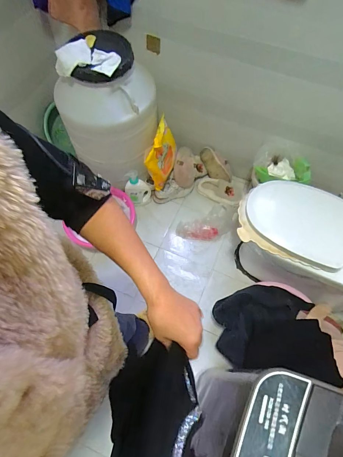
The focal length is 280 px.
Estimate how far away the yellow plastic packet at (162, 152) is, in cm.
148.0
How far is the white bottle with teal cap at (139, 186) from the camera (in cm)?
151.1
